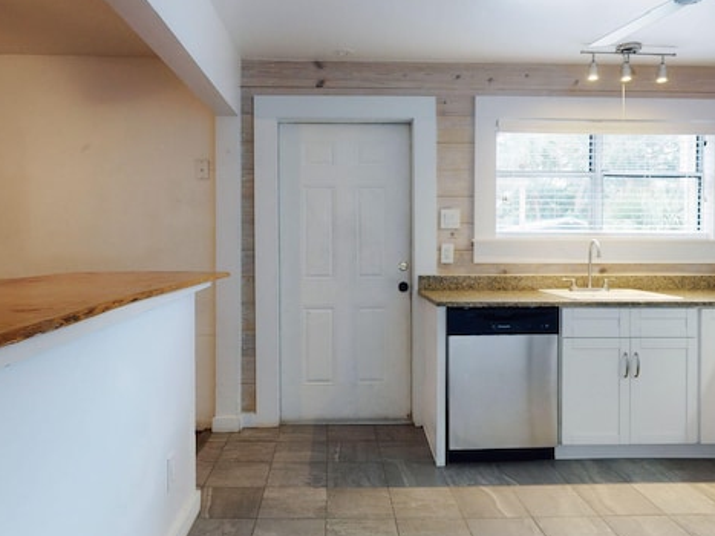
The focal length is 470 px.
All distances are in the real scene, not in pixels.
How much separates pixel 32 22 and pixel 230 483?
8.76ft

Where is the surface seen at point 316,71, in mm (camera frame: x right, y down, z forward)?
(-274, -1303, 3025)

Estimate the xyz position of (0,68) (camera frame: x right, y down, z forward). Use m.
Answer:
(-2.30, -1.29, 2.91)

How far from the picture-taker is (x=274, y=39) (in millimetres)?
2701

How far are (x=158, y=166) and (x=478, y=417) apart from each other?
8.20ft

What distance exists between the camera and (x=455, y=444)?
2682 mm

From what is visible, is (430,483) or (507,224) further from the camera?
(507,224)

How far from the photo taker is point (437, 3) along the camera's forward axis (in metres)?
2.30

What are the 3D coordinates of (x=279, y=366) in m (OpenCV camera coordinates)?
(-0.52, 0.65, 3.17)

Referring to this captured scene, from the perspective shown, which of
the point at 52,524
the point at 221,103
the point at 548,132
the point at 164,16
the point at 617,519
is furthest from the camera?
the point at 548,132

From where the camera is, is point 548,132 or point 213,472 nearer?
point 213,472

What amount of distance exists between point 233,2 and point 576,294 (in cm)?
253

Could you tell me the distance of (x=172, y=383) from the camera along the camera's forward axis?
1.91m

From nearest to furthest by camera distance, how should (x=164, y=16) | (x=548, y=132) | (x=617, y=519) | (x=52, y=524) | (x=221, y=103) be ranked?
(x=52, y=524)
(x=164, y=16)
(x=617, y=519)
(x=221, y=103)
(x=548, y=132)

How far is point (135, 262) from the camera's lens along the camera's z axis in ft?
10.1

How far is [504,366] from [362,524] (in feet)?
3.66

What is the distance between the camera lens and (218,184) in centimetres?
298

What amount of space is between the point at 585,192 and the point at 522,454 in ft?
5.76

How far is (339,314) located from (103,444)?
197 centimetres

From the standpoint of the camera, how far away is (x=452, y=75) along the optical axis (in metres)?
3.08

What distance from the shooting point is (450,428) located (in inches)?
106

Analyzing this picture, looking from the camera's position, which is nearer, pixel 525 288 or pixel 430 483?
pixel 430 483

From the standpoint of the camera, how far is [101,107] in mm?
2970
